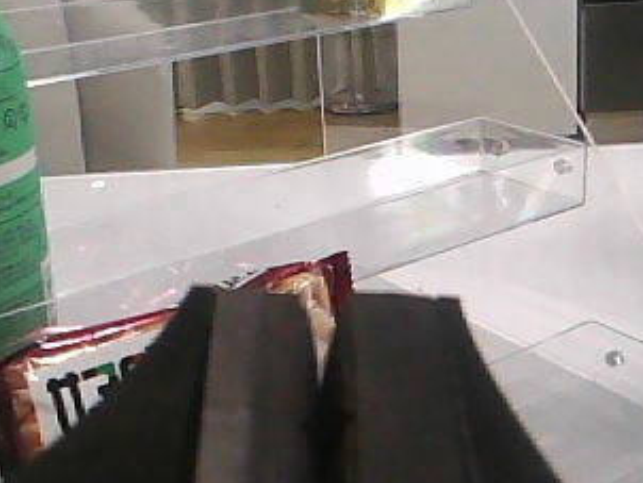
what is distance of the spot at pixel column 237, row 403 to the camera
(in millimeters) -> approximately 95 mm
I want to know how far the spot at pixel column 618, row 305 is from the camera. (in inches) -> approximately 25.4 in
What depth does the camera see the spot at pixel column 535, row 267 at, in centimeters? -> approximately 70.8 cm
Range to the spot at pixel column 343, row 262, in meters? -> approximately 0.405 m
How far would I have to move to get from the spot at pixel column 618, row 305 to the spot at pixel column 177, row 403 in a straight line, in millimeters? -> approximately 585 mm
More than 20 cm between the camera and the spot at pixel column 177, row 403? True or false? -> false
